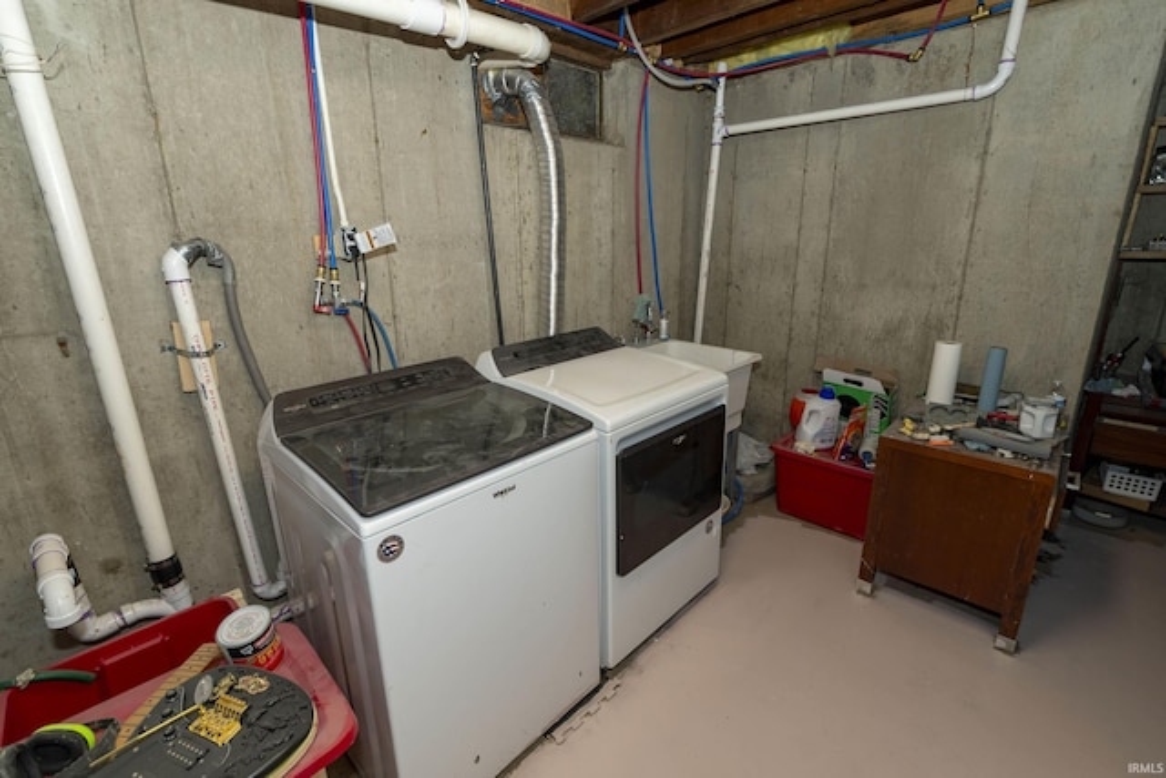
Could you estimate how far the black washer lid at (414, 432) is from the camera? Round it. 1.5 m.
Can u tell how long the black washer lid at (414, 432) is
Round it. 0.7 m.
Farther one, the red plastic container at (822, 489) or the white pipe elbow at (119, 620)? The red plastic container.
